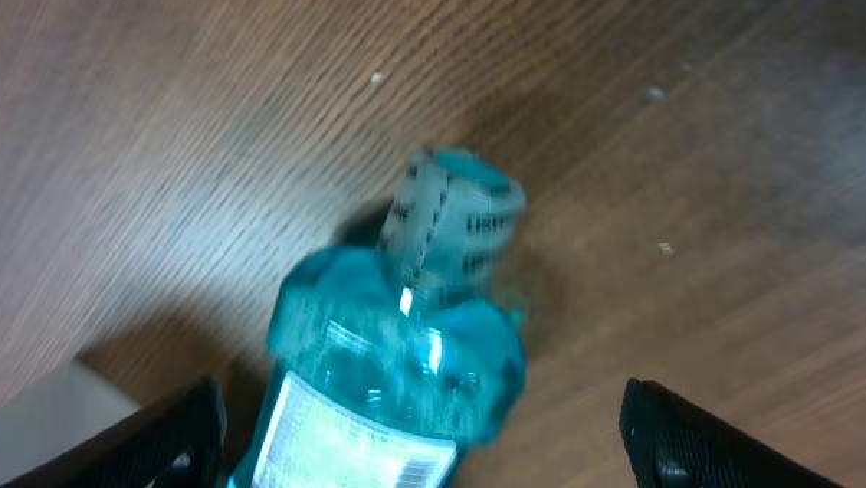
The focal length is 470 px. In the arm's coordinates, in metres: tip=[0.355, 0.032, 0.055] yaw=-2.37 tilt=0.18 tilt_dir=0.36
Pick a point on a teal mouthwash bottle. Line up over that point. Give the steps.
Teal mouthwash bottle: pixel (394, 360)
Spot straight below the gripper: (453, 321)
Offset right in the picture ≈ -0.015 m
Offset up in the picture ≈ -0.012 m
Picture right, in the arm's axes = (cos(yaw), sin(yaw)) = (cos(-2.37), sin(-2.37)) = (-0.717, -0.697)
Picture up, in the arm's axes = (-sin(yaw), cos(yaw)) = (0.697, -0.717)
Move = offset right · picture right + offset up · picture up = -0.015 · (-0.717, -0.697) + (-0.012) · (0.697, -0.717) = (0.002, 0.019) m
New position = tip + move = (0.355, 0.032) + (0.002, 0.019) = (0.357, 0.051) m
Distance to move = √(0.002² + 0.019²) = 0.019 m
Lined up to begin with (within 0.02 m)? 0.019 < 0.02, so yes
